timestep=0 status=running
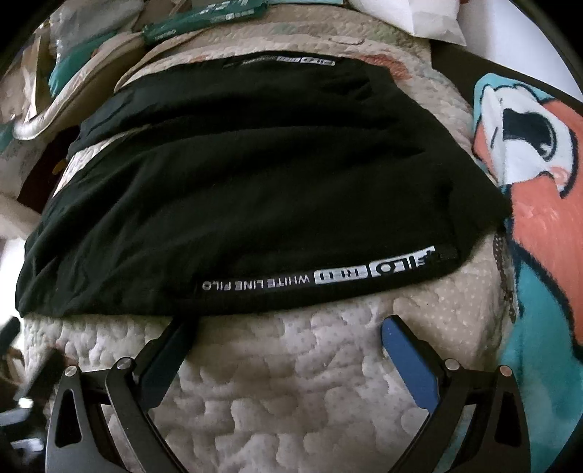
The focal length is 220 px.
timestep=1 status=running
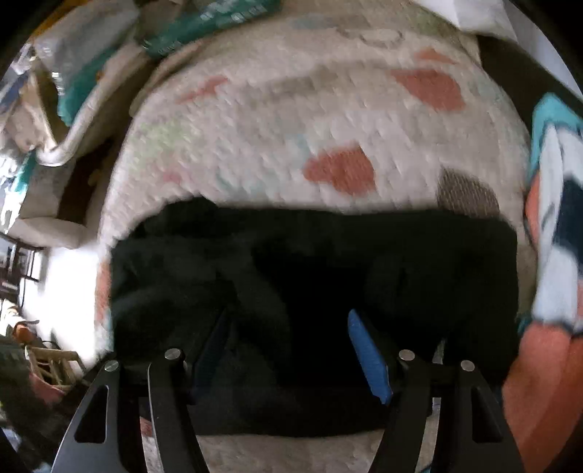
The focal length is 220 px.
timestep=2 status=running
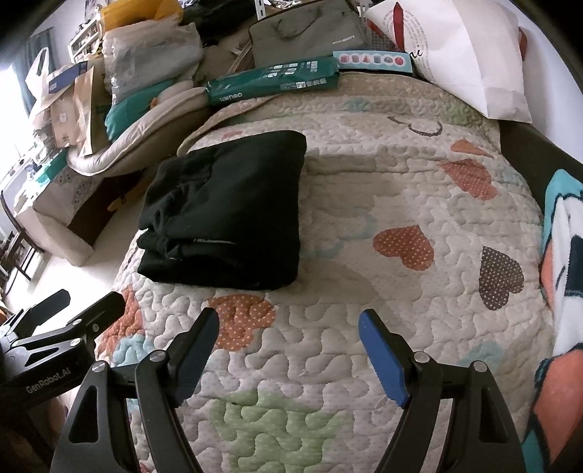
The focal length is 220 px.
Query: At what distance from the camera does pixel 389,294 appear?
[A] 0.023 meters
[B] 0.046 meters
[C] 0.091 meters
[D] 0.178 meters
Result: D
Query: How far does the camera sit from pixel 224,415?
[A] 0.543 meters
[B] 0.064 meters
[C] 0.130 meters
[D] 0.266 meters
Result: C
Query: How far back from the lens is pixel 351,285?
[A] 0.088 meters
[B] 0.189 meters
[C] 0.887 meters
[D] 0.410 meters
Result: B
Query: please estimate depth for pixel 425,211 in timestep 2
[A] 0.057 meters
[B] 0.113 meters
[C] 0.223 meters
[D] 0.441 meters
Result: C
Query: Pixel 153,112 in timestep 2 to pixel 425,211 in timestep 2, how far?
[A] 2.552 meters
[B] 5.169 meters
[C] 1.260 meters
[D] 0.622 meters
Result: D
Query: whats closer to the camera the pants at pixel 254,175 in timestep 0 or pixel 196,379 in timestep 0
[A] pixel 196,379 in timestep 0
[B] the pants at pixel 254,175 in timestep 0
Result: A
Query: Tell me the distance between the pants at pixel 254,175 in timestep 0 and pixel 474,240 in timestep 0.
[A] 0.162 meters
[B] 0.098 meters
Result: A
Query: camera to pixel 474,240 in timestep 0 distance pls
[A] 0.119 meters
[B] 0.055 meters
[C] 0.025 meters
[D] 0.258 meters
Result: A
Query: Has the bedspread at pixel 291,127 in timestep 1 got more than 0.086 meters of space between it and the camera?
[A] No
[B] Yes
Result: B
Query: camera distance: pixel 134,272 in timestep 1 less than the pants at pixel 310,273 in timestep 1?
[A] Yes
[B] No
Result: B
